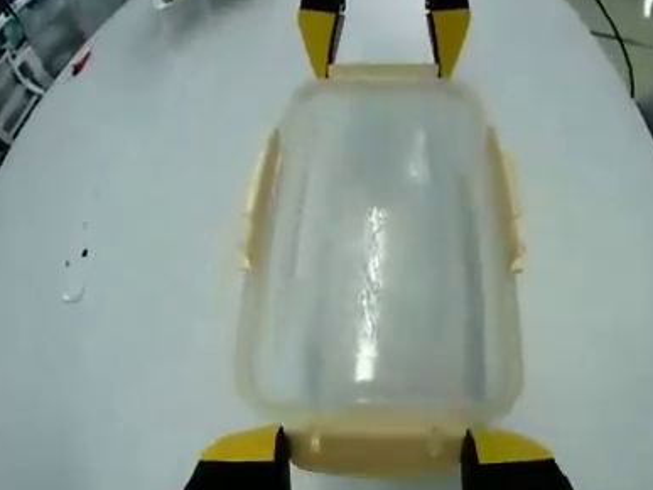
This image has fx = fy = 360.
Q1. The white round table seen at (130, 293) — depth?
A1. Around 29.4 cm

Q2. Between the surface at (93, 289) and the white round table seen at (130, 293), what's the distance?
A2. Around 6.2 cm

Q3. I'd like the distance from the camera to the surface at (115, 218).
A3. Around 34.4 cm

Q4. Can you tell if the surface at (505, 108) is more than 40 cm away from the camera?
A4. No

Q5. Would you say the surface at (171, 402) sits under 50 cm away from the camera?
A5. Yes

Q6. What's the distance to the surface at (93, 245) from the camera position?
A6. Around 33.9 cm

